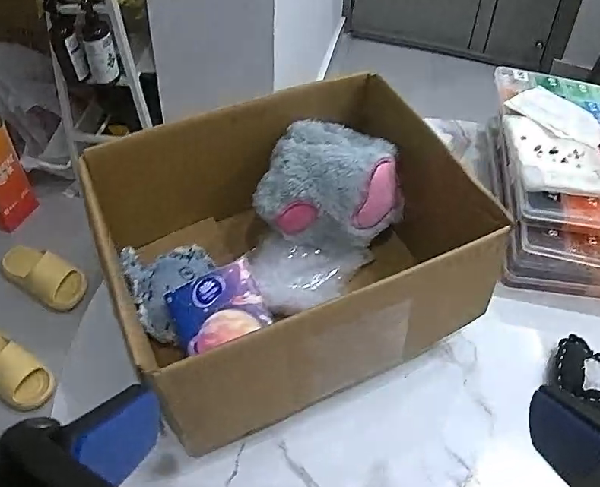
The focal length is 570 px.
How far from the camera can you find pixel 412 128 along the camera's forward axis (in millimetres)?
344

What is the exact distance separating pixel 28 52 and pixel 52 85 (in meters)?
0.152

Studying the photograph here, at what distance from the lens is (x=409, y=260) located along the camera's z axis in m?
0.385

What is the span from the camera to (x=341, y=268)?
0.347 metres

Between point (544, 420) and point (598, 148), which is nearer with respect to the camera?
point (544, 420)

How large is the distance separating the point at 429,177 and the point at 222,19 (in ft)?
2.467

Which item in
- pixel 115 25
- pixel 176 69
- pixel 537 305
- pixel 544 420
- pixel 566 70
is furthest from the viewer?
pixel 566 70

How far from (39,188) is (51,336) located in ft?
1.531

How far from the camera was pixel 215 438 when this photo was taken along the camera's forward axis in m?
0.280

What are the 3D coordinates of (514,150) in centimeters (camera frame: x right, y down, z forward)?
(15.1, -6.7, 37.8)

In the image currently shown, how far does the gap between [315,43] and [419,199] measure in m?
1.197

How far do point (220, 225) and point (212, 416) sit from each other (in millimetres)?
168

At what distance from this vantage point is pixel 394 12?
184.0 cm

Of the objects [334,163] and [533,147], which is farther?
[533,147]

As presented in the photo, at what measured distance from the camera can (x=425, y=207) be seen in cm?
35.7

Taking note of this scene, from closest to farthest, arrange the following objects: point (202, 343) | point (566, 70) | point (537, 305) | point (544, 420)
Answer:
point (544, 420), point (202, 343), point (537, 305), point (566, 70)

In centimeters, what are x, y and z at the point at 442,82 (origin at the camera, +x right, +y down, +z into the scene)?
(46.3, -53.2, 176.4)

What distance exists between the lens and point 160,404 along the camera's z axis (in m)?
0.248

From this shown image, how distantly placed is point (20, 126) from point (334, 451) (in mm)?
1260

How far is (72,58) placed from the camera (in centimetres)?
100.5

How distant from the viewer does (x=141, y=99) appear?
111.6cm

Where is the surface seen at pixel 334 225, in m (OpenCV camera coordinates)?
(0.020, -0.011, 0.334)
